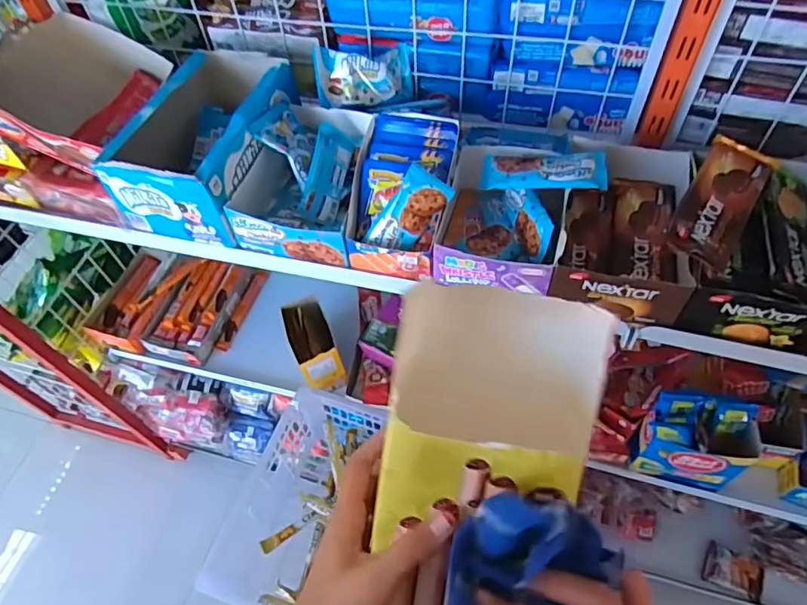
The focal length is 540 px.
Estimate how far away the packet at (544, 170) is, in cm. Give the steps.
Opposite edges: (481, 170), (608, 171)
Actual size ≈ 13.5 cm
Size in the image = √((608 - 481)² + (171 - 170)²) = 127 px
Depth = focal length · actual size / size in the image = 540 · 13.5 / 127 = 57.4 cm
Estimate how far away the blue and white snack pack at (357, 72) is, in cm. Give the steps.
Opposite edges: (314, 77), (412, 74)
Actual size ≈ 12.4 cm
Size in the image = √((412 - 314)² + (77 - 74)²) = 98 px
Depth = focal length · actual size / size in the image = 540 · 12.4 / 98 = 68.3 cm
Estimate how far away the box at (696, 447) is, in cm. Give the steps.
Opposite edges: (631, 446), (762, 445)
Actual size ≈ 18.6 cm
Size in the image = √((762 - 631)² + (446 - 445)²) = 131 px
Depth = focal length · actual size / size in the image = 540 · 18.6 / 131 = 76.7 cm
